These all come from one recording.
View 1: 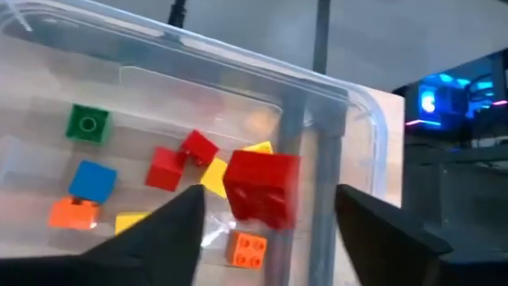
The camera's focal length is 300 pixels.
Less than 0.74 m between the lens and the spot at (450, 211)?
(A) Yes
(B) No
B
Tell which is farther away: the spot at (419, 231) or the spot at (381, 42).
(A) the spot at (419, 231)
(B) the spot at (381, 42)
B
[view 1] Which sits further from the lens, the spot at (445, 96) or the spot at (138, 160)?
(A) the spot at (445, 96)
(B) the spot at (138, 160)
A
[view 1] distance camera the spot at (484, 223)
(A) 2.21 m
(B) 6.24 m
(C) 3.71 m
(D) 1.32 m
D
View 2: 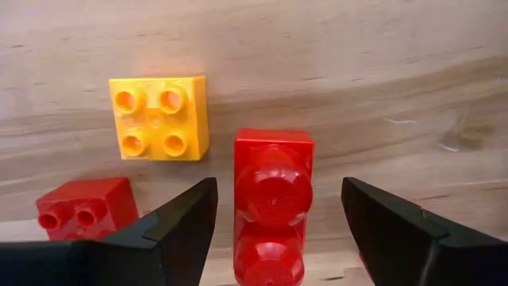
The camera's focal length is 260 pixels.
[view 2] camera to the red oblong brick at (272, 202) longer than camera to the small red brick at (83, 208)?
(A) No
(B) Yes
A
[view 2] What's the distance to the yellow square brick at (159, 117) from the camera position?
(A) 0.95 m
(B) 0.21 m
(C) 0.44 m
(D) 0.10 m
D
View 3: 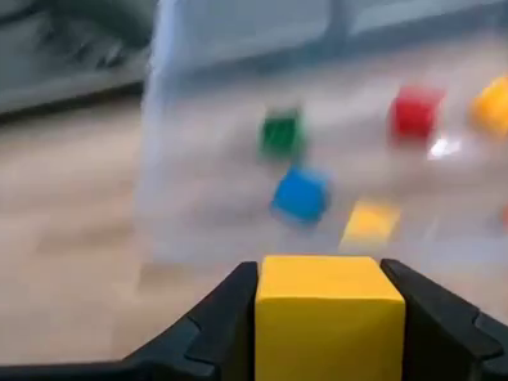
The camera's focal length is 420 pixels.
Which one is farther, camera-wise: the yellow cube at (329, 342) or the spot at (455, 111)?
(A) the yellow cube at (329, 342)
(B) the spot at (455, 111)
B
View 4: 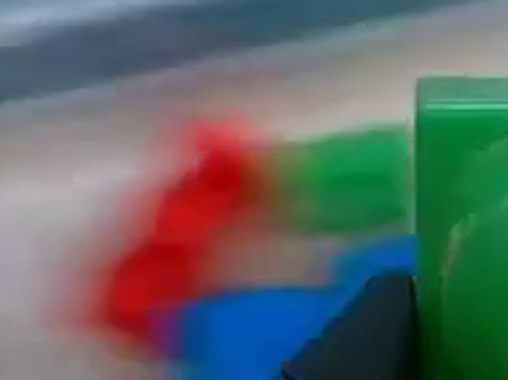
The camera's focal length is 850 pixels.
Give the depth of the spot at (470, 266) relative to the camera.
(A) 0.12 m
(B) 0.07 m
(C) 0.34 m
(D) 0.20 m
B
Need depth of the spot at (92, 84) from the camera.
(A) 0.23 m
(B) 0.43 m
B
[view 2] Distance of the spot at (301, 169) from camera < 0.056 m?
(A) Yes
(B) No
B
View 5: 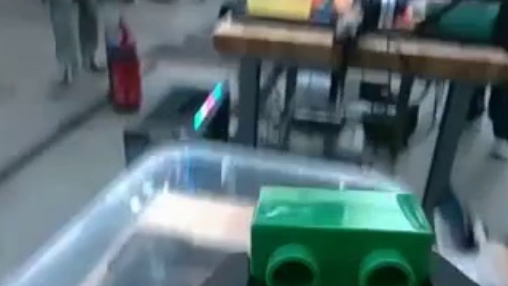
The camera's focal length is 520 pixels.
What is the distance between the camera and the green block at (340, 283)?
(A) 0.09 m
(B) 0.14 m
A
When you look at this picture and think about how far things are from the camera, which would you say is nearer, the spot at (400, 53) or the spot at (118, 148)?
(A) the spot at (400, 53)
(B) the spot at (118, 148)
A
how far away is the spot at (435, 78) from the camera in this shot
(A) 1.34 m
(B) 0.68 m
A
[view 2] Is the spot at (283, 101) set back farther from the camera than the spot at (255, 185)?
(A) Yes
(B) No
A
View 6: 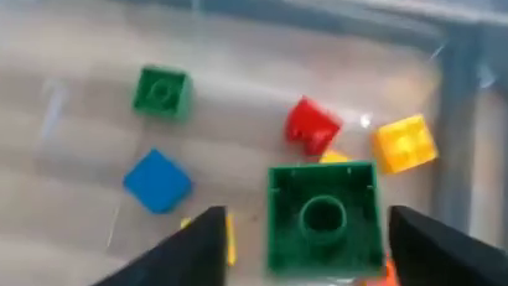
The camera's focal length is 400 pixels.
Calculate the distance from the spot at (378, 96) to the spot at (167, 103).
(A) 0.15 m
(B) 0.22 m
A
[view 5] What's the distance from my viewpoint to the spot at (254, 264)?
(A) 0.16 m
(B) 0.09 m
B
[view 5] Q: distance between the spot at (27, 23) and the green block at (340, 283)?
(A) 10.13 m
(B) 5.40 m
B
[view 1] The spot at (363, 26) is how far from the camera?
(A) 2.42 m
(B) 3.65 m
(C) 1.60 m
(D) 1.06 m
C
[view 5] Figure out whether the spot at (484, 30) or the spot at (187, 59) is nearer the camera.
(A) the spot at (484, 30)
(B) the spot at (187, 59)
A
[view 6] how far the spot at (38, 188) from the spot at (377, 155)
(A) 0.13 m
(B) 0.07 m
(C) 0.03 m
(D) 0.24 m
D
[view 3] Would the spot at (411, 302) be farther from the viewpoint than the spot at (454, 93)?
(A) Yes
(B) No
B
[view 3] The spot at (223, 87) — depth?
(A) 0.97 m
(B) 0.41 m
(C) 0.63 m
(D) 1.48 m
B
